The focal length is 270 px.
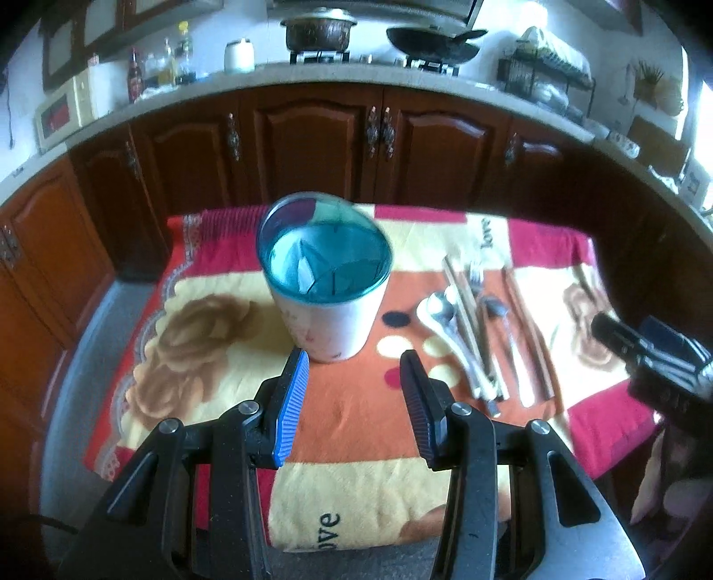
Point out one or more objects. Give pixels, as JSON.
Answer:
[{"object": "white utensil holder", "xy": [332, 295]}]

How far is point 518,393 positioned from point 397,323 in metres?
0.179

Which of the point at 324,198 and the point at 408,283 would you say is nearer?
the point at 324,198

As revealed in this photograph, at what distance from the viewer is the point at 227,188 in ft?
2.531

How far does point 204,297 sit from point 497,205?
3.023 ft

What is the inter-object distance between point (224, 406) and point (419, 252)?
34.6 cm

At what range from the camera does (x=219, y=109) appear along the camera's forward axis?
579 mm

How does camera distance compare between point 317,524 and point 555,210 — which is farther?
point 555,210

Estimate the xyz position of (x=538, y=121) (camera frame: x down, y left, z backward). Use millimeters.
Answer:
(-541, -590, -594)

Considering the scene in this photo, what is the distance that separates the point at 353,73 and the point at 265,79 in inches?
8.97

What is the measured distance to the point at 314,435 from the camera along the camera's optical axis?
0.240m

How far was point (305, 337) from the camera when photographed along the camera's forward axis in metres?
0.259

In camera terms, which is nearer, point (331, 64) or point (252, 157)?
point (331, 64)

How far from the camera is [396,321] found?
1.125 ft

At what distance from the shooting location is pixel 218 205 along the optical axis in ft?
2.657

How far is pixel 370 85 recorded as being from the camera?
573 millimetres

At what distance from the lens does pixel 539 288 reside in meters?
0.395

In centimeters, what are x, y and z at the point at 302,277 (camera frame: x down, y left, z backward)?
(-1.6, 5.1, -28.1)
